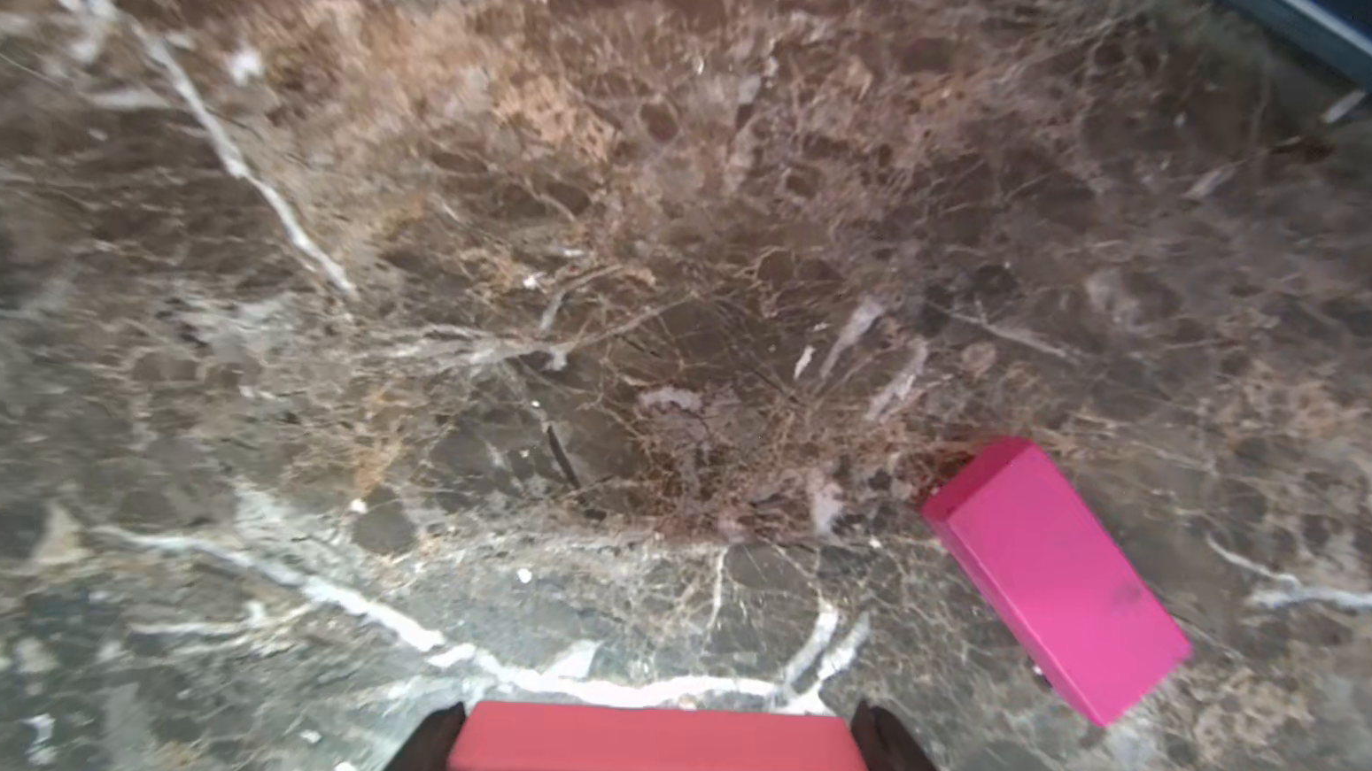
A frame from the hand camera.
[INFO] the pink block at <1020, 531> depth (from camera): 0.140m.
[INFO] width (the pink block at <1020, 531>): 0.031m.
